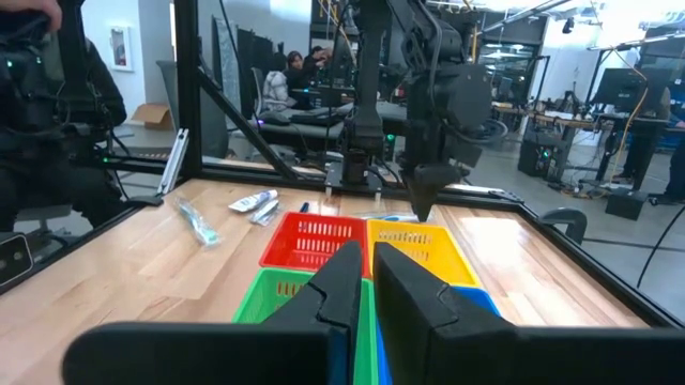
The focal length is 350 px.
Query: Relative to the red basket seen at (310, 235), is the gripper on the right? Write 1 for yes and 0 for no.
Result: 1
Query: From the camera's view, compared with the yellow basket seen at (424, 241), is the red basket seen at (310, 235) right or left?
Result: left
